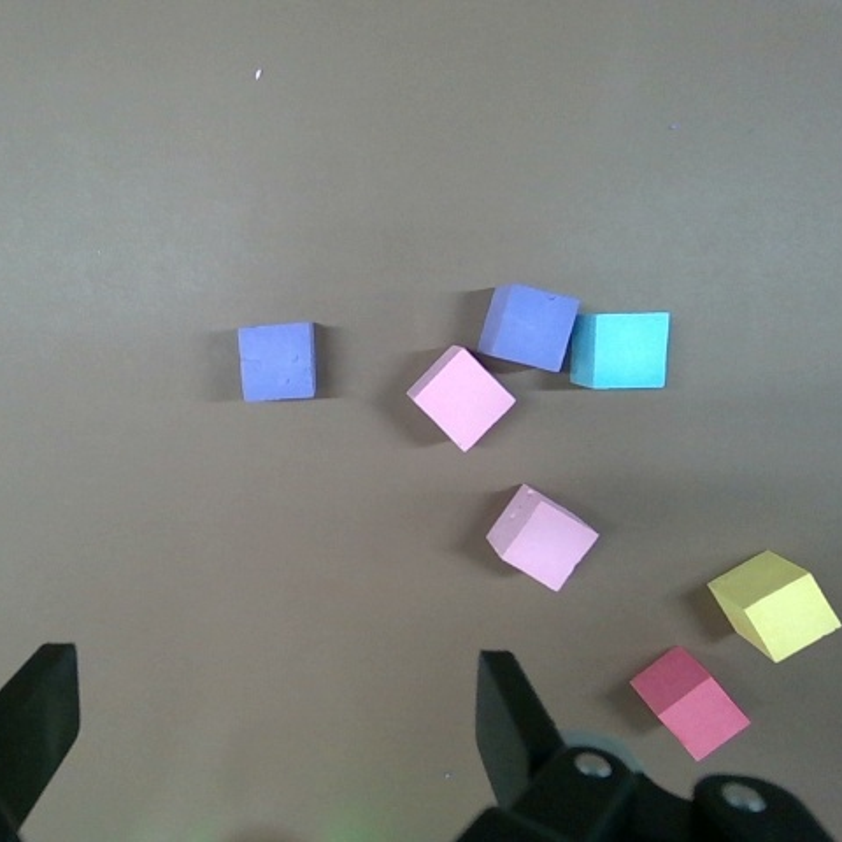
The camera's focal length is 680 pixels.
EE-frame vertical error the pink block @ (458, 393) (millimetres; count down as positive): -56
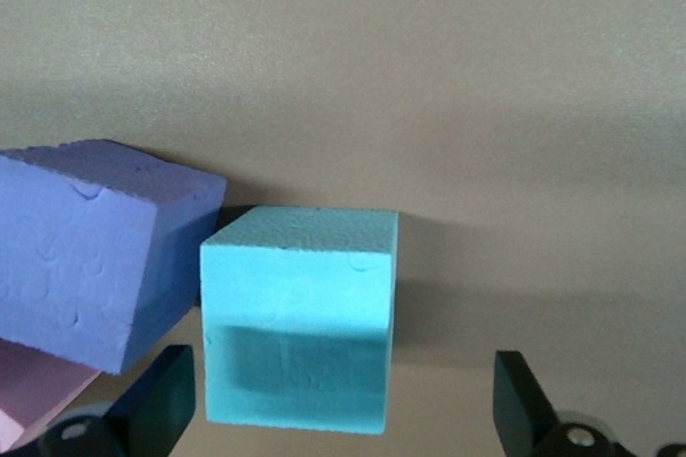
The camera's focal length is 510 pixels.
EE-frame vertical error the blue block @ (298, 282) (millimetres; positive means down): -33
